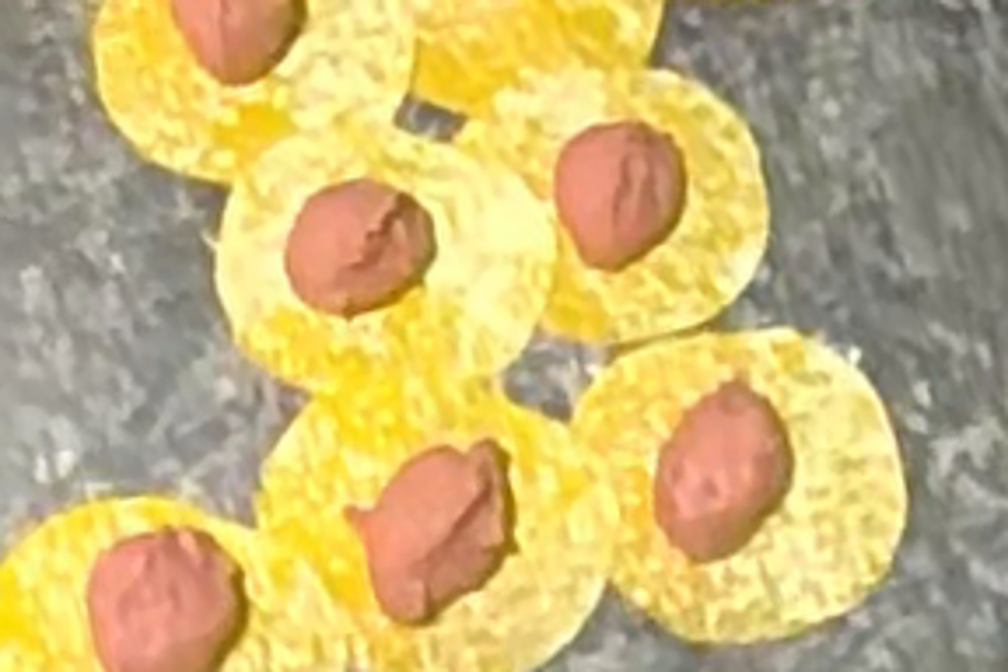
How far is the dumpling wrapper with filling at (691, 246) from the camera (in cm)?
57.8
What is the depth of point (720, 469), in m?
0.53
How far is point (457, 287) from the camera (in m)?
0.56
